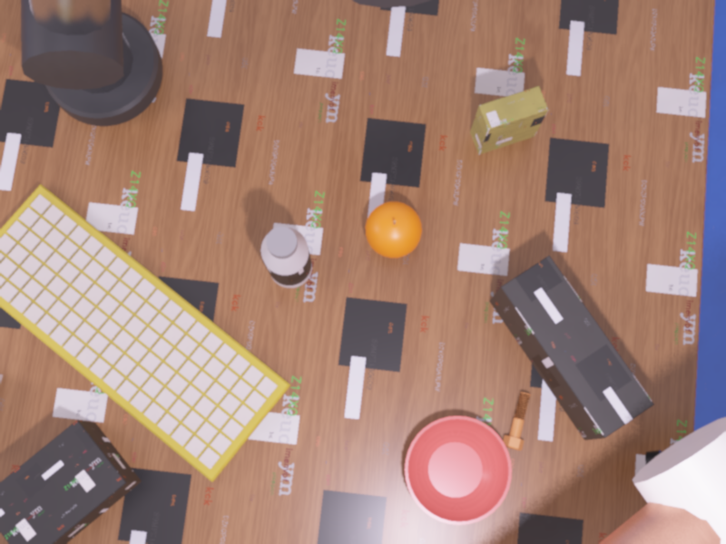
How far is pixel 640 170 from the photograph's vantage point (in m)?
1.116

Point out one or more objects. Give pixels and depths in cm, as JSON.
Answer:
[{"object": "keyboard", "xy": [132, 335], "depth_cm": 106.5}, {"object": "bolt", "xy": [517, 423], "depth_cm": 104.7}]

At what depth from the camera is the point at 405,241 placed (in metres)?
1.049

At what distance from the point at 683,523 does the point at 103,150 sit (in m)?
0.736

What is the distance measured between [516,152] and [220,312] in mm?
378

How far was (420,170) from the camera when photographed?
3.659 feet

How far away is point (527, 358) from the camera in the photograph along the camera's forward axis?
1075 millimetres

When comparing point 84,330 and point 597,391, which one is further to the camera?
point 84,330

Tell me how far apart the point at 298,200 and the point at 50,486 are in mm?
398

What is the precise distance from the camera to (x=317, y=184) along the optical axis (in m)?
1.112

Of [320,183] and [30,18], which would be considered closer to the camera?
[30,18]

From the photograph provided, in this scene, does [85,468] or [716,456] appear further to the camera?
[85,468]

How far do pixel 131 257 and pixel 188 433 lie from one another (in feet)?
0.669

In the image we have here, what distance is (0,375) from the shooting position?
106.3 centimetres

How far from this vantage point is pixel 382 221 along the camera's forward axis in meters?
1.048

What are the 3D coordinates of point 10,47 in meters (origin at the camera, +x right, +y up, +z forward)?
(-0.407, 0.259, 1.143)

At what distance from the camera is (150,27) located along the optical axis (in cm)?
114.8

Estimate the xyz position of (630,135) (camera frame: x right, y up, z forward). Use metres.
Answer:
(0.304, 0.155, 1.124)
